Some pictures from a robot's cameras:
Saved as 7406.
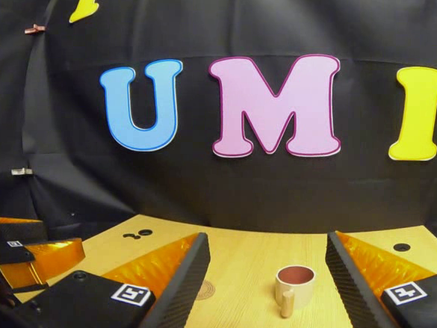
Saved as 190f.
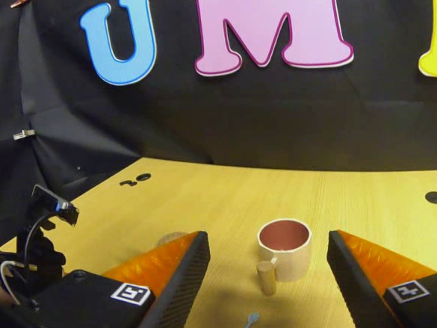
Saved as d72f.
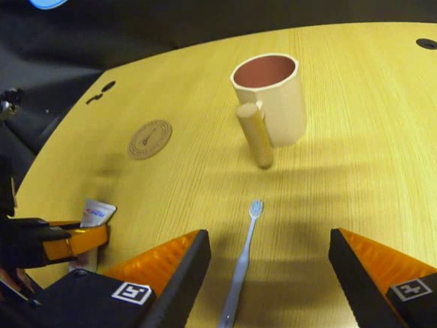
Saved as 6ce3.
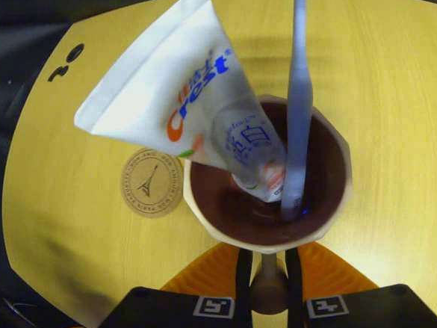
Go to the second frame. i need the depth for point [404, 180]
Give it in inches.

around 17.7 inches

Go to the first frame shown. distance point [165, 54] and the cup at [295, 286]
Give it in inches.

around 28.7 inches

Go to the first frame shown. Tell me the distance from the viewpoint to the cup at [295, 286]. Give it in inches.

around 14.6 inches

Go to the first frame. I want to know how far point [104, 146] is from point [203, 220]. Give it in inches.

around 18.1 inches

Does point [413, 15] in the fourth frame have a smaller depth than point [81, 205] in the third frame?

yes

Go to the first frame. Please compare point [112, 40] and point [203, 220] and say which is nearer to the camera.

point [112, 40]

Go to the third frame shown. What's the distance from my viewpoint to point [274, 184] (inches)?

around 10.2 inches

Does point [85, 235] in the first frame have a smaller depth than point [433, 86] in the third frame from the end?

no

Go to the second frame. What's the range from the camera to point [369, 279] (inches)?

around 3.2 inches

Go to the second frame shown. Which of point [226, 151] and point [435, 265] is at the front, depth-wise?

point [435, 265]

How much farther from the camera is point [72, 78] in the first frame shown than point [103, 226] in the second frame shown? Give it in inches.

7.7 inches

